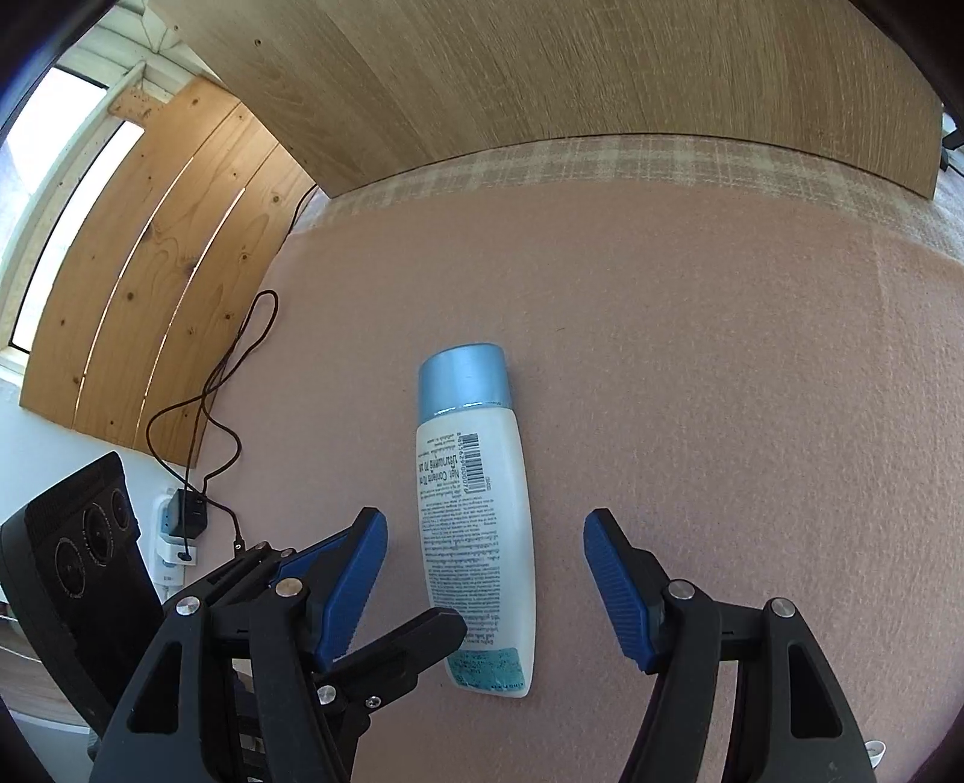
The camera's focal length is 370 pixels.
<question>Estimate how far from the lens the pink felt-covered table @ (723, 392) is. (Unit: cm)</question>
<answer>12.0 centimetres</answer>
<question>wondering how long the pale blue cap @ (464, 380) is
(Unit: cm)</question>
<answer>3.9 centimetres</answer>
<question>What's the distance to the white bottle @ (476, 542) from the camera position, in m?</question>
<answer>0.129 metres</answer>
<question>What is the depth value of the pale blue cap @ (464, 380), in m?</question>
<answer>0.147 metres</answer>
